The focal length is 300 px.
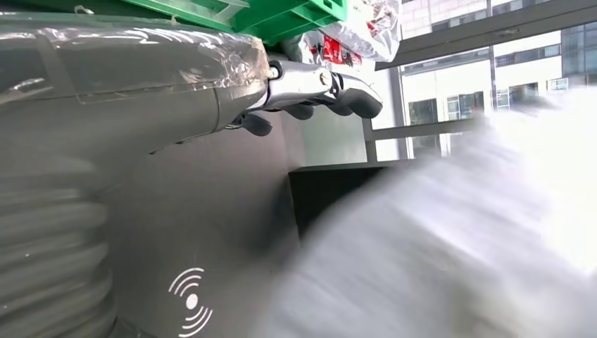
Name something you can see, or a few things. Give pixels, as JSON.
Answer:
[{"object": "parcel", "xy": [436, 254]}]

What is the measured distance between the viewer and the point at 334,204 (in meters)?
0.338
